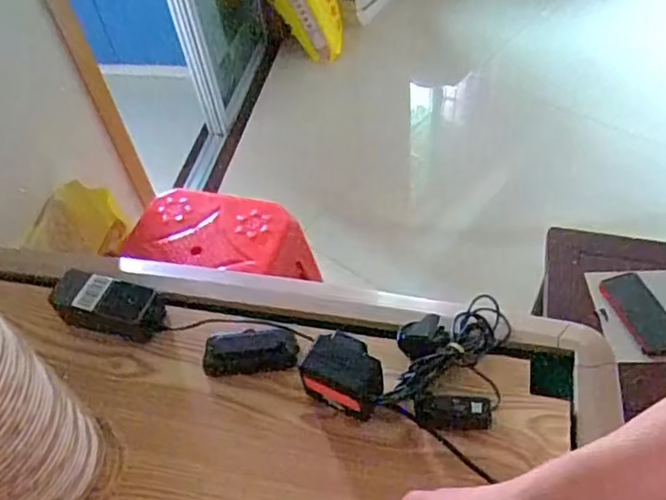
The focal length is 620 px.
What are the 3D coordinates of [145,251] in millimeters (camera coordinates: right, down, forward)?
(-337, 3, 1108)

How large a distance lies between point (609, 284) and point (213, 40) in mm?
1689

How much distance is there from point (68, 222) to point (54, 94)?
14.05 inches

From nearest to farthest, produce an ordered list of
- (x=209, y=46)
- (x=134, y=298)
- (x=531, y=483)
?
(x=531, y=483) → (x=134, y=298) → (x=209, y=46)

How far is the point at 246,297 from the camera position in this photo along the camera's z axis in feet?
2.606

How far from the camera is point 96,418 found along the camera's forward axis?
69.9 cm

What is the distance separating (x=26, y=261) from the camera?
0.876 m

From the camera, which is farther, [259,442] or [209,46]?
[209,46]

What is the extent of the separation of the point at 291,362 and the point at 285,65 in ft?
5.895

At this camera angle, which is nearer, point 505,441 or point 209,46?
point 505,441

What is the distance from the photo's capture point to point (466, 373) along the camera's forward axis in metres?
0.664

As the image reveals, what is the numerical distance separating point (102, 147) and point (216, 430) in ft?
3.541

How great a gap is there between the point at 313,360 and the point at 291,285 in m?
0.187

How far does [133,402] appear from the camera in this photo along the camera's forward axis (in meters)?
0.706

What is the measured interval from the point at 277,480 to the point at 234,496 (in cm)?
4.6

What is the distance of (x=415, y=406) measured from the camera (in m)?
0.644

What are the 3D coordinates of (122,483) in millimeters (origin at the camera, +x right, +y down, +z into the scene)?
(-221, 244, 647)

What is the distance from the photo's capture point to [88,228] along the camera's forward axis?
1296mm

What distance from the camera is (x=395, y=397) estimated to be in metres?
0.647

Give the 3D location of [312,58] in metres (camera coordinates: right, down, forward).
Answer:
(-0.082, -0.765, 2.463)

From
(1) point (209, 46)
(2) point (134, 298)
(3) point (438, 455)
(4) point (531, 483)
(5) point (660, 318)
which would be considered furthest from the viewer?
(1) point (209, 46)

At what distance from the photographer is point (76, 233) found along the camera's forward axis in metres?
1.296

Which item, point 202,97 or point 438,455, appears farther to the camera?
point 202,97
